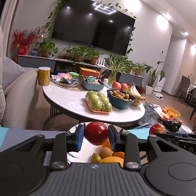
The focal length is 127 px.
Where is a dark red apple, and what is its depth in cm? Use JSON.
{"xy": [95, 133], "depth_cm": 13.7}
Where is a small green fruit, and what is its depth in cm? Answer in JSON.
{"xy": [96, 157], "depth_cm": 21.5}
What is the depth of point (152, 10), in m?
2.46
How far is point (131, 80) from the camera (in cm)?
280.5
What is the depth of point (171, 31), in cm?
296.8
